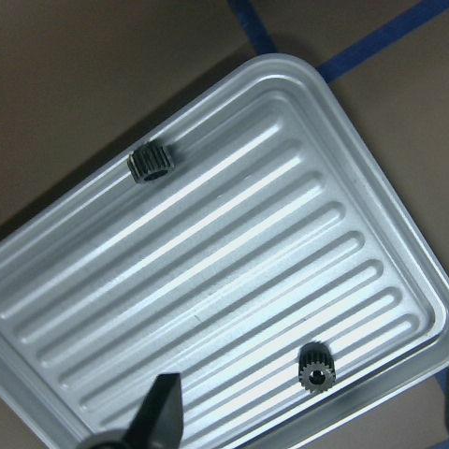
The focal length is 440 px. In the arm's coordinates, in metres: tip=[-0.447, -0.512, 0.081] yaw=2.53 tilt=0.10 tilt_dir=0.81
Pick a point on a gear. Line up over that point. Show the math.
Gear: pixel (317, 367)
Spot straight below the gripper: (301, 291)
Error right in the image ≈ 0.008 m
Error up in the image ≈ -0.042 m
Image right, in the arm's axes = (cos(yaw), sin(yaw)) = (cos(2.53), sin(2.53)) = (-0.819, 0.574)
Image up, in the arm's axes = (-sin(yaw), cos(yaw)) = (-0.574, -0.819)
Move = error right · image right + error up · image up = 0.008 · (-0.819, 0.574) + (-0.042) · (-0.574, -0.819) = (0.018, 0.039) m
Goal = tip + move = (-0.447, -0.512) + (0.018, 0.039) = (-0.429, -0.473) m
Length of the move = √(0.018² + 0.039²) = 0.043 m
Lined up to begin with (within 0.02 m)? 0.043 ≥ 0.02, so no
